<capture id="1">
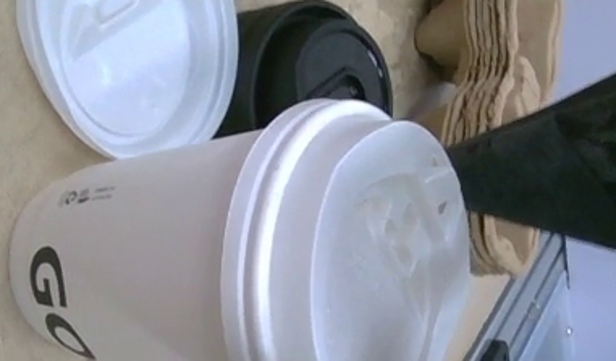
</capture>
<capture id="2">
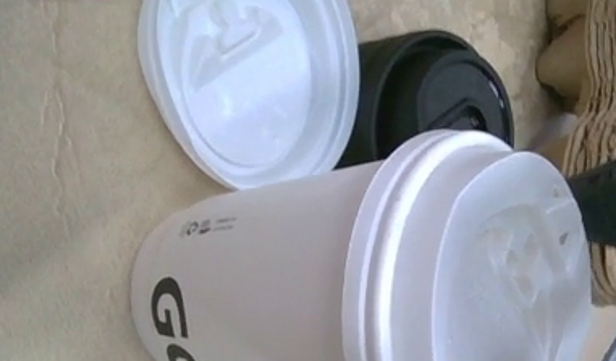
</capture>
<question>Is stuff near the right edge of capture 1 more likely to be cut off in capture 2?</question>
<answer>Yes</answer>
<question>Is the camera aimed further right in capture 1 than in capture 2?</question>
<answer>Yes</answer>
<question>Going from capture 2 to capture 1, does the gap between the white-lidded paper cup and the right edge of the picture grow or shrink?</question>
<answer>Grow</answer>
